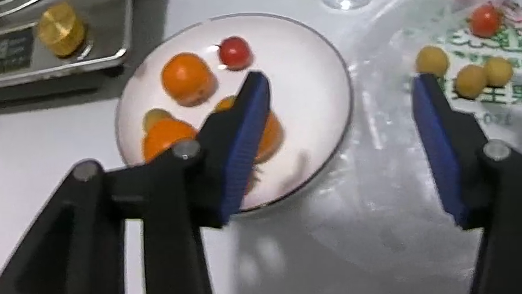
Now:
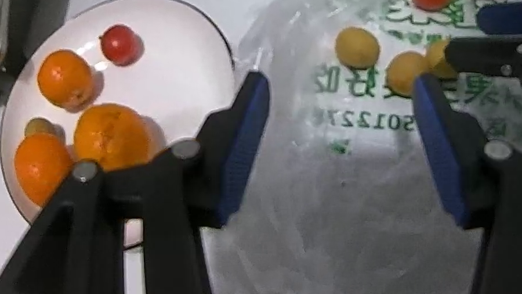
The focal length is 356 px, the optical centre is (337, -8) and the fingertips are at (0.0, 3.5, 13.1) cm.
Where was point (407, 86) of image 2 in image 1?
[470, 90]
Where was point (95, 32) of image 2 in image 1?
[211, 41]
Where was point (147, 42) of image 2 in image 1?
[258, 52]
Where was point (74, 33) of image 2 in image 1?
[190, 41]
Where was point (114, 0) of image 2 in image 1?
[226, 17]
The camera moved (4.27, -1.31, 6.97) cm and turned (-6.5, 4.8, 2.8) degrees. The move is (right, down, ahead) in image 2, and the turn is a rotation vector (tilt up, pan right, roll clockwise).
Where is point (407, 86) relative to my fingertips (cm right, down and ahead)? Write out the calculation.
Match in image 1: (470, 90)
Lens distortion: too large to triangulate
Depth by eye ≈ 19.3 cm
Right of the camera ≈ 3.9 cm
Down from the camera ≈ 5.3 cm
From the fingertips = (right, down, depth) − fingertips = (3.9, 5.3, 19.3) − (0.0, 3.5, 13.1) = (3.9, 1.8, 6.2) cm
Would closing now pinch that exact spot? no
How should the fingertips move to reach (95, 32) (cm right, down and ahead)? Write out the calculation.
Match in image 1: (211, 41)
Lens distortion: too large to triangulate
Depth by eye ≈ 21.5 cm
Right of the camera ≈ -17.7 cm
Down from the camera ≈ 2.9 cm
From the fingertips = (right, down, depth) − fingertips = (-17.7, 2.9, 21.5) − (0.0, 3.5, 13.1) = (-17.7, -0.6, 8.4) cm
Would closing now pinch that exact spot? no
